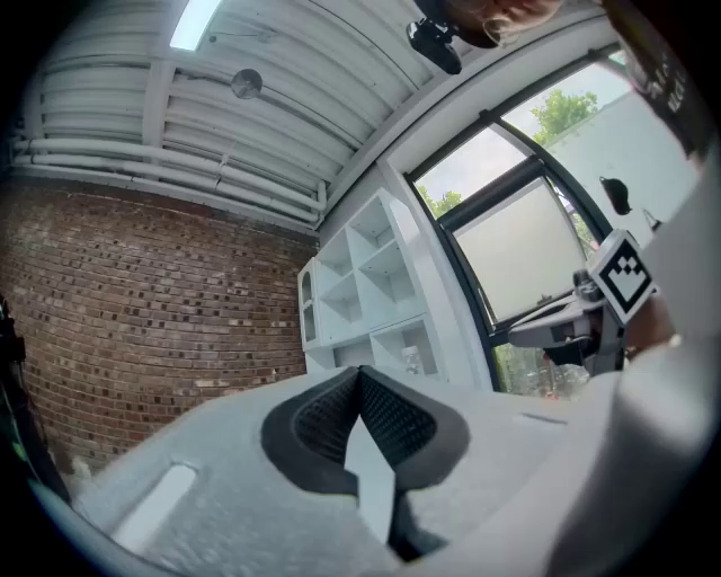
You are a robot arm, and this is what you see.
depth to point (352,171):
145.9 cm
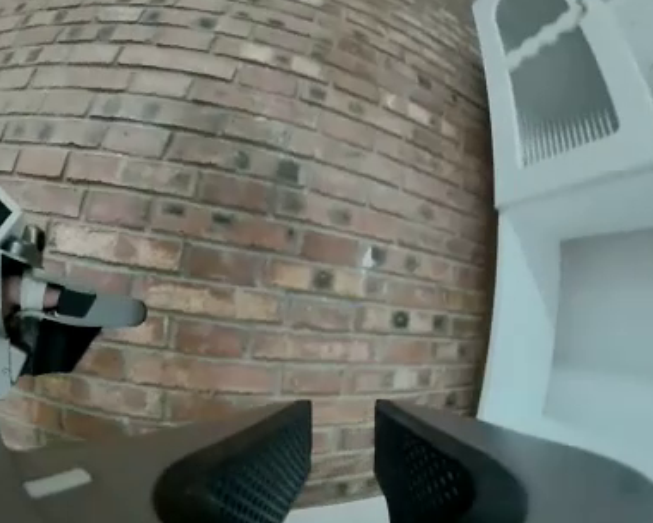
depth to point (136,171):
36.0 cm
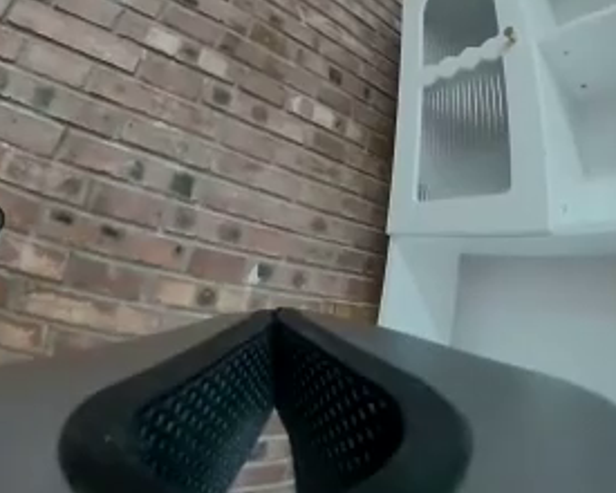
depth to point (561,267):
63.8 cm
